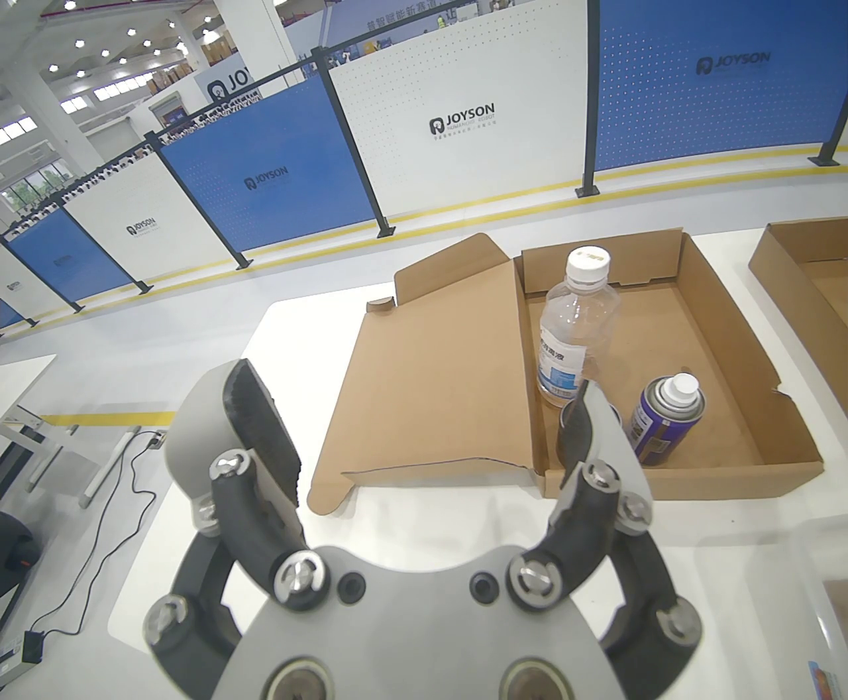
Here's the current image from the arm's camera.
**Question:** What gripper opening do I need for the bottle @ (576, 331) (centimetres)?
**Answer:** 5.7

